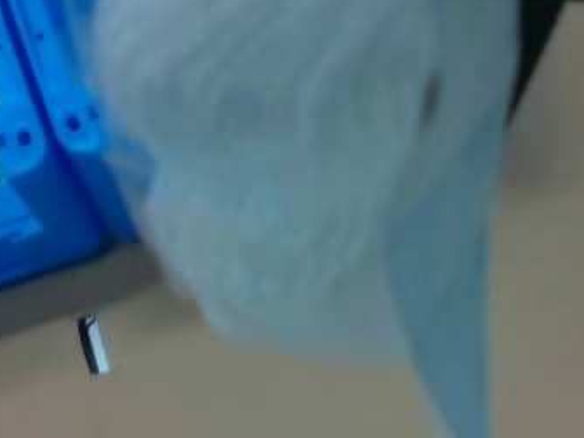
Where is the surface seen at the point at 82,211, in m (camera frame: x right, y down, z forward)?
(-0.078, -0.003, 0.401)

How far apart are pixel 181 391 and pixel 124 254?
0.225ft

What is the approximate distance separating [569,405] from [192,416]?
0.467ft

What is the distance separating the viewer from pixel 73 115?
356 mm

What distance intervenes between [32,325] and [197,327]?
0.222ft

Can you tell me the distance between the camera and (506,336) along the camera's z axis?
415 millimetres

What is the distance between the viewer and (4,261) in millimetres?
415

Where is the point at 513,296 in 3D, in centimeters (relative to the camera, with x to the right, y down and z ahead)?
(8.8, 3.1, 42.4)

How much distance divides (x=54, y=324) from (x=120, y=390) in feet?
0.138

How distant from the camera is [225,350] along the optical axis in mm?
423

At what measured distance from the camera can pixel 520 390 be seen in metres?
0.403

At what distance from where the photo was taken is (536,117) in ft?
1.536

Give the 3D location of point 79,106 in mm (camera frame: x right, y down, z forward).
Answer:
(-70, -37, 355)

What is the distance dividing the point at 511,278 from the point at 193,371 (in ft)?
0.432

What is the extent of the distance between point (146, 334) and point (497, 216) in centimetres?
15.2

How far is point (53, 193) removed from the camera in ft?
1.227

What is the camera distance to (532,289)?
1.394ft

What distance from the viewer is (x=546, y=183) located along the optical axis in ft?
1.478
